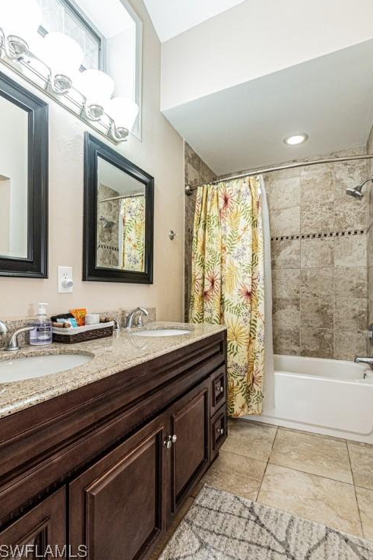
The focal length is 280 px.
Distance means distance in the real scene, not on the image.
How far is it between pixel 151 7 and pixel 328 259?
2295 millimetres

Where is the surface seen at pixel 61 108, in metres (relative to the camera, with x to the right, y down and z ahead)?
(-0.55, -0.76, 1.25)

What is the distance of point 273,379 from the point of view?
208 centimetres

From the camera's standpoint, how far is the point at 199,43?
186 centimetres

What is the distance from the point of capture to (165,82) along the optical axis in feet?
6.50

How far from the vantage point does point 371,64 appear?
153 centimetres

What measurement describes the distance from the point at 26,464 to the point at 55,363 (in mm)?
466

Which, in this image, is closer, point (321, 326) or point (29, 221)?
point (29, 221)

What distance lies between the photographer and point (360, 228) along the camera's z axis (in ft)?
7.89

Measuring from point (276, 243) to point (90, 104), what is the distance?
1.98 meters

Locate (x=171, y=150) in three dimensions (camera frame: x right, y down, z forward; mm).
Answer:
(-115, -985, 2143)

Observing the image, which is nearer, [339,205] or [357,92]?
[357,92]

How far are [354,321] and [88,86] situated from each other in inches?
99.1

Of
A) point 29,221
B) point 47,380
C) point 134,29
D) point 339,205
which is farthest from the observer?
point 339,205

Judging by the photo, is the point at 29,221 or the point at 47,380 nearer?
the point at 47,380

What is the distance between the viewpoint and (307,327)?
2587 mm

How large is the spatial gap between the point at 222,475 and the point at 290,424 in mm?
763

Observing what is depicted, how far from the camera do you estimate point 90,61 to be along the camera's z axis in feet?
5.30

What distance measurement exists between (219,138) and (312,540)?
2499 millimetres

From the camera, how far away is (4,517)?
514 millimetres

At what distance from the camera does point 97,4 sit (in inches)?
62.3

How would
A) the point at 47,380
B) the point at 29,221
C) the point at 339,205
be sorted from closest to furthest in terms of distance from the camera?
the point at 47,380, the point at 29,221, the point at 339,205

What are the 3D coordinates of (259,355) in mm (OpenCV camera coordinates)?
(515, 535, 2008)
